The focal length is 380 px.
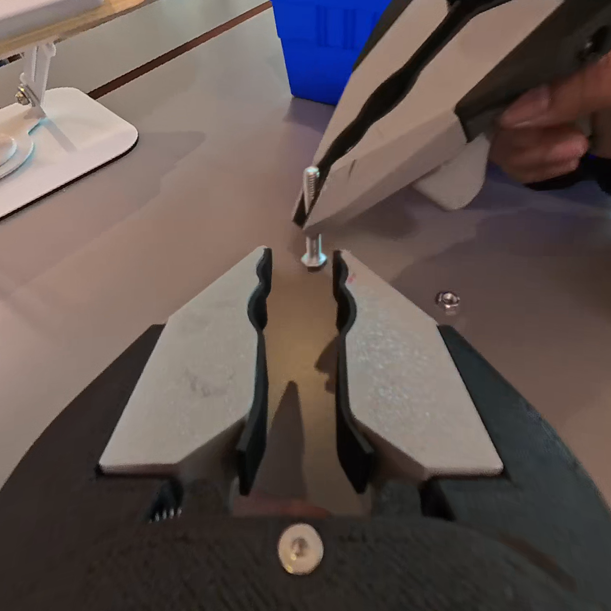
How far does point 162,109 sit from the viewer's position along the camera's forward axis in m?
0.348

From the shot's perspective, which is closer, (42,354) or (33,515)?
(33,515)

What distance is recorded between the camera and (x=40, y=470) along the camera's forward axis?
64 mm

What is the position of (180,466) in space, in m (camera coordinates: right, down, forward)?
(-0.021, 0.026, 0.065)

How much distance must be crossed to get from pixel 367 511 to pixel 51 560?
0.129 meters

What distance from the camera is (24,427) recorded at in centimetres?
18.6

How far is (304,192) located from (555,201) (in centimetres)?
19.4

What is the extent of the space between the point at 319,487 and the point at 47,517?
0.400 ft

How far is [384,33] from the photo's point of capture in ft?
0.478

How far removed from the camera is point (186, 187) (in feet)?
0.918

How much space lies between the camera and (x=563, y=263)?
21.7 centimetres

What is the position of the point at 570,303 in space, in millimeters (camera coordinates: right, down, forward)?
(142, -2, 203)

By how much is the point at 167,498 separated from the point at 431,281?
18.7 centimetres

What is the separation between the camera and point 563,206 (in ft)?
0.796

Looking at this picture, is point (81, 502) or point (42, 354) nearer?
point (81, 502)

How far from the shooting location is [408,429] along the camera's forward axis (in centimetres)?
7.1

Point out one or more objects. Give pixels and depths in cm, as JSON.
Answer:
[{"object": "blue bin", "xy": [341, 21], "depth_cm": 26.5}, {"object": "silver nut", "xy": [448, 300], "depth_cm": 20.9}, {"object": "bolt", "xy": [312, 249], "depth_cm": 16.3}, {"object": "white document stand", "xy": [1, 147], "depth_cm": 30.6}, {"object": "grey table", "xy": [195, 206], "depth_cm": 26.8}]
